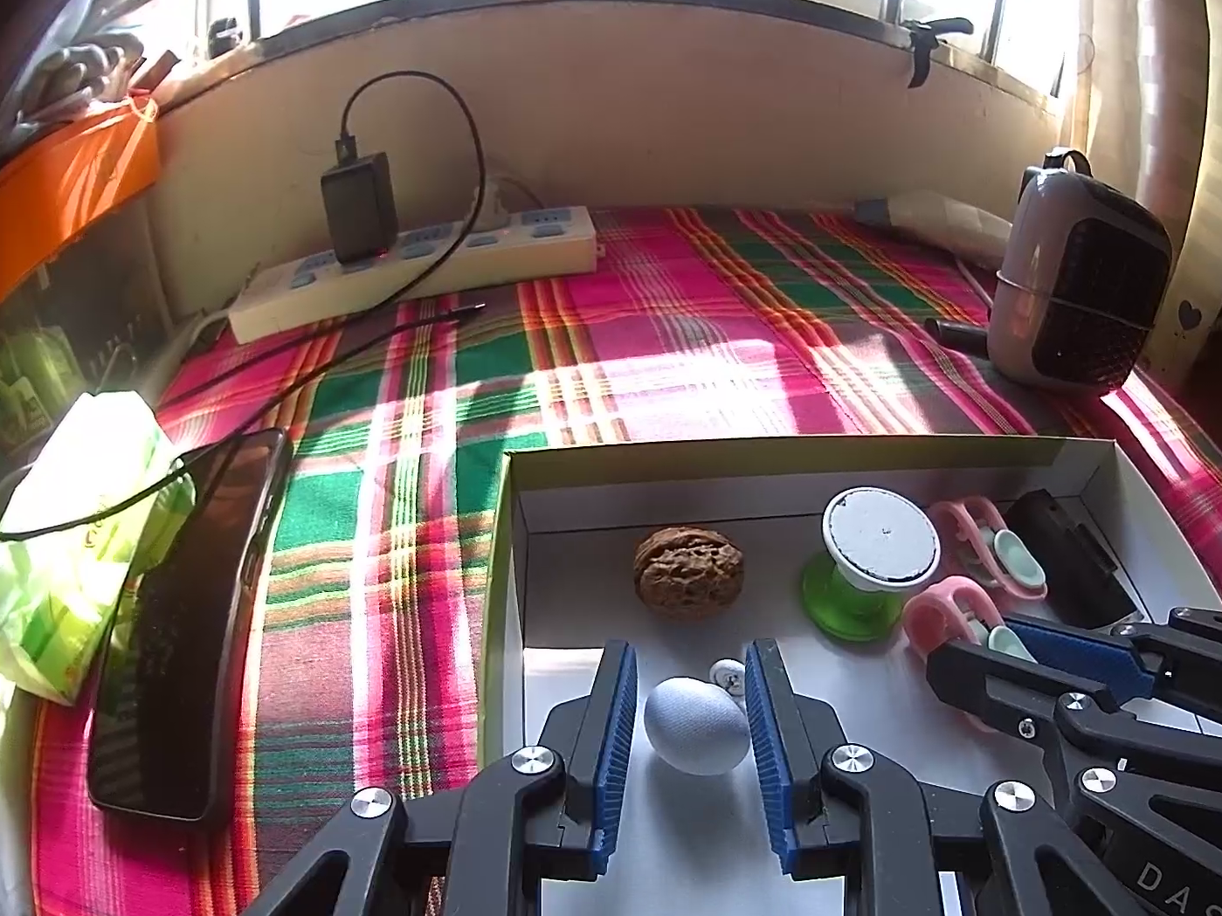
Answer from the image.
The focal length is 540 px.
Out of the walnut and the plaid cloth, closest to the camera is the walnut.
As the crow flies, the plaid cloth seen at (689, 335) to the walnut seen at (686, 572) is 16.1 cm.
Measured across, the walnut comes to 2.9 cm.
